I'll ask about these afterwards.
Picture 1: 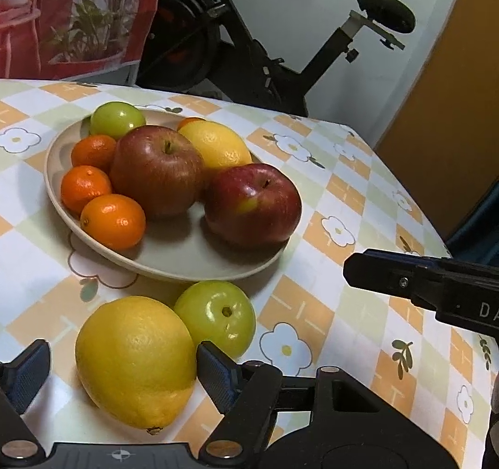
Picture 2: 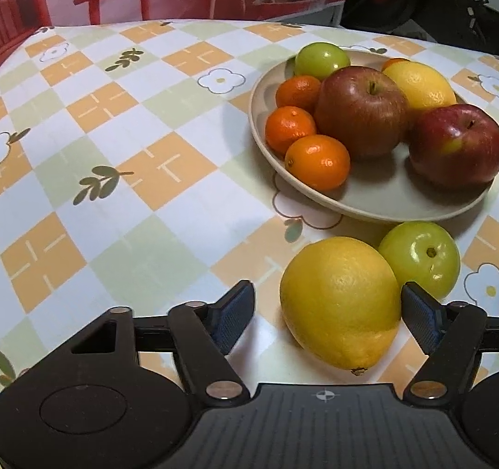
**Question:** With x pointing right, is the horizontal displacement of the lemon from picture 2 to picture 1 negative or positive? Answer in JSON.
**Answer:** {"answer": "negative"}

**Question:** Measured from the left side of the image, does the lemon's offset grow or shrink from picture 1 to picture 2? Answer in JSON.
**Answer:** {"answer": "grow"}

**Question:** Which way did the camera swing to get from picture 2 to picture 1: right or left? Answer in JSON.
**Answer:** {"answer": "right"}

